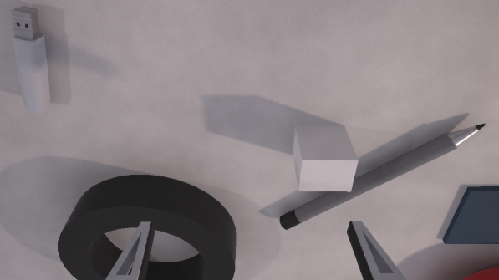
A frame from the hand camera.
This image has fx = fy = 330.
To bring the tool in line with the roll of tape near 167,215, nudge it left.
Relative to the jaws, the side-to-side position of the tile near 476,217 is 14 centimeters to the right.
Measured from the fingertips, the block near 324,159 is 5 centimeters away.
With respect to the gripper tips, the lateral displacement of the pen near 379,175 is 8 centimeters to the right.
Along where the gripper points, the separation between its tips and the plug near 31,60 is 5 centimeters.
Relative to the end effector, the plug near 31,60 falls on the left.
